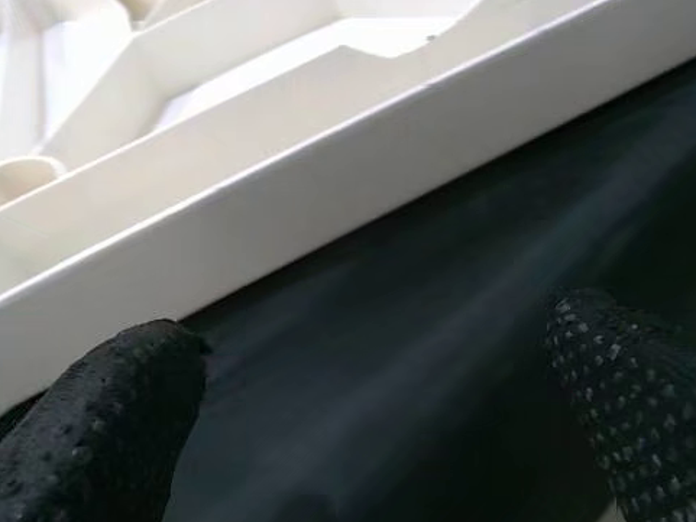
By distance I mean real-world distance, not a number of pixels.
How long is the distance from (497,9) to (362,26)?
0.287 feet

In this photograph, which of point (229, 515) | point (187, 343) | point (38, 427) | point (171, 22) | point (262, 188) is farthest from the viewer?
point (171, 22)

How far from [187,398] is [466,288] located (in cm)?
7.6

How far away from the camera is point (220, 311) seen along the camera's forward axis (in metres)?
0.153

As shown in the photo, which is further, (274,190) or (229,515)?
(274,190)

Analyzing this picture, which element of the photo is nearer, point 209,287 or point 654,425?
point 654,425

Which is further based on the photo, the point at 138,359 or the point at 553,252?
the point at 553,252

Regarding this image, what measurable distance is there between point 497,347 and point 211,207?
7.5cm

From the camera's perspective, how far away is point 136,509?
69mm

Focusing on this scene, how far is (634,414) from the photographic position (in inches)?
3.02

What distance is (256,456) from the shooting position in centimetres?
12.5

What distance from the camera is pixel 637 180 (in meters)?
0.156

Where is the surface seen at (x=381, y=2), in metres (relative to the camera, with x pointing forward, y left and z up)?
(0.264, -0.015, 0.113)

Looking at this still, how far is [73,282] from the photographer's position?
0.448 ft

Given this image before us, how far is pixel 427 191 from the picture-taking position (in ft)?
0.541

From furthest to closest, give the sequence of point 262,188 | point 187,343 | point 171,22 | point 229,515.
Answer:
point 171,22, point 262,188, point 229,515, point 187,343

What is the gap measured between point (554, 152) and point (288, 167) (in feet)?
0.251

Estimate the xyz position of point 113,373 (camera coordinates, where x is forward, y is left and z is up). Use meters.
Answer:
(0.073, 0.029, -0.014)

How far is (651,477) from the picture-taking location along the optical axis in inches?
2.87

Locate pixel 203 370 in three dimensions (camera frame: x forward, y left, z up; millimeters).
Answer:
(97, 24, -18)

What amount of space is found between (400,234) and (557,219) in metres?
0.040

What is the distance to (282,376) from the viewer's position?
137 mm
